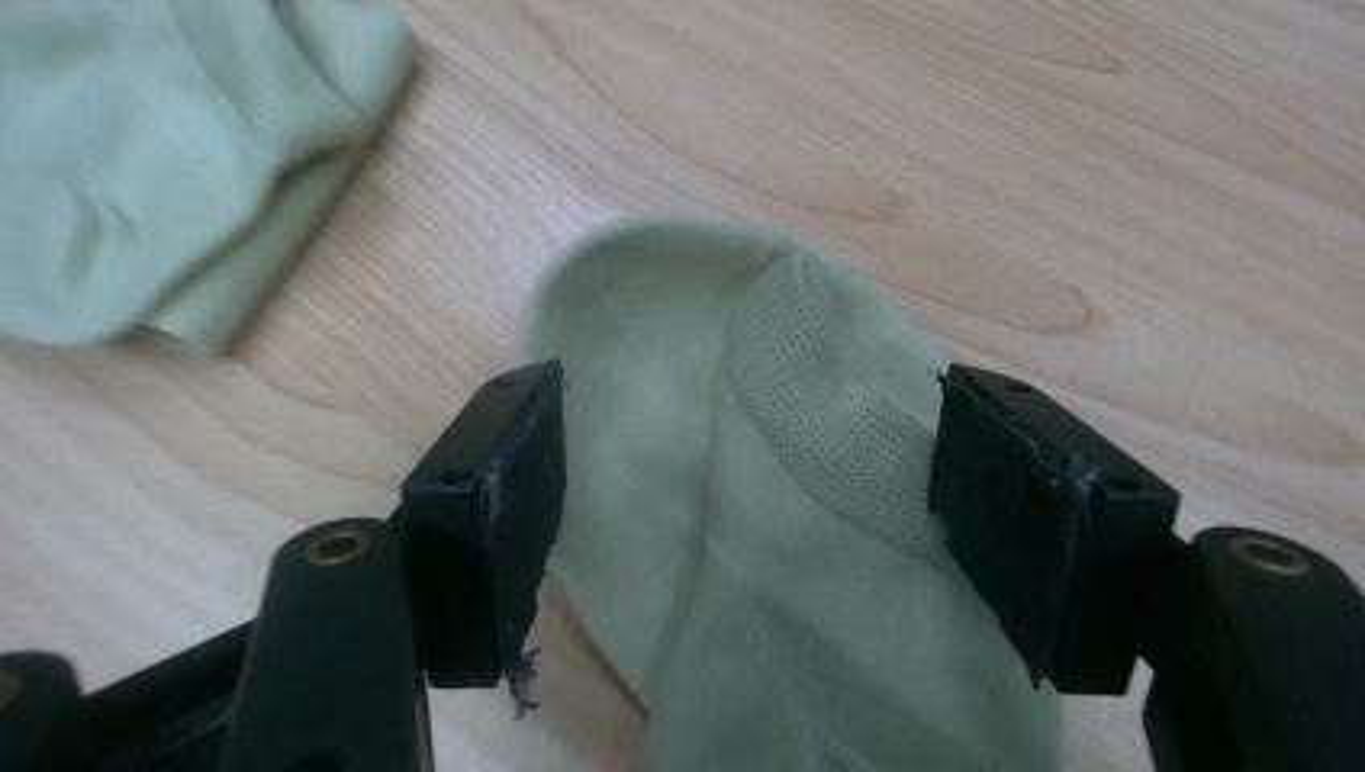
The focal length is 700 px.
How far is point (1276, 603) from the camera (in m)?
0.06
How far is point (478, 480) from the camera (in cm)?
6.8
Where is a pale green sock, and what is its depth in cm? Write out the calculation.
Location: (790, 619)
Endpoints: (566, 585), (924, 468)
Apparent size = √((924 − 566)² + (585 − 468)²) = 377 px
True size ≈ 5.3 cm
Distance from the camera = focal length × true size / apparent size = 700 × 5.3 / 377 = 9.8 cm
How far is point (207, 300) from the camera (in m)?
0.12
